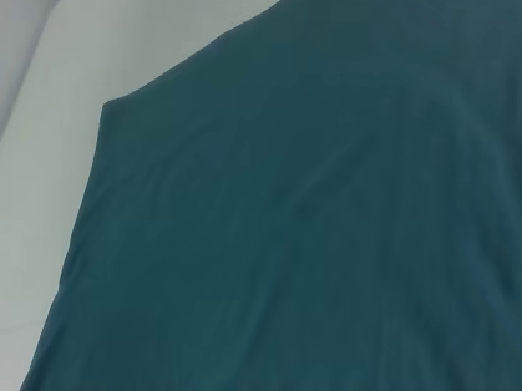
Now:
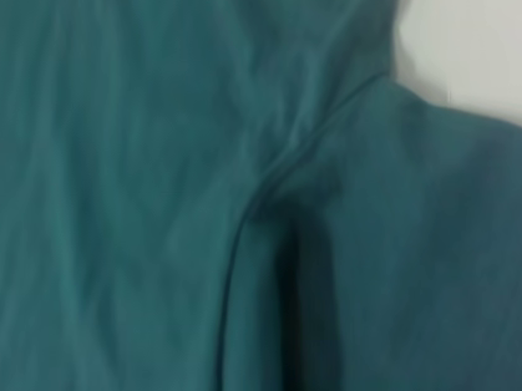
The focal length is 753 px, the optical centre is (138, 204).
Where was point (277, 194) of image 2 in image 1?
out of view
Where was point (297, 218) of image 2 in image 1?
out of view
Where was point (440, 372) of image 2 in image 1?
out of view
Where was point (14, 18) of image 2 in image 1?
[342, 364]
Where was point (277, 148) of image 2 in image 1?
out of view
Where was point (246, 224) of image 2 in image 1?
out of view
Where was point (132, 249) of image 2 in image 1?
out of view
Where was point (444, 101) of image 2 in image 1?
out of view
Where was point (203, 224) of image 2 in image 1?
out of view
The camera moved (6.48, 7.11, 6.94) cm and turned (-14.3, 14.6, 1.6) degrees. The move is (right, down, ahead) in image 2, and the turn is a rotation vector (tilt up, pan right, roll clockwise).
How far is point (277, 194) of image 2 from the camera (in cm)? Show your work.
In image 1: out of view, so can't triangulate
Estimated depth ≈ 25.5 cm
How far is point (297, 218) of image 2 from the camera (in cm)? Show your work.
In image 1: out of view, so can't triangulate
Estimated depth ≈ 24.9 cm
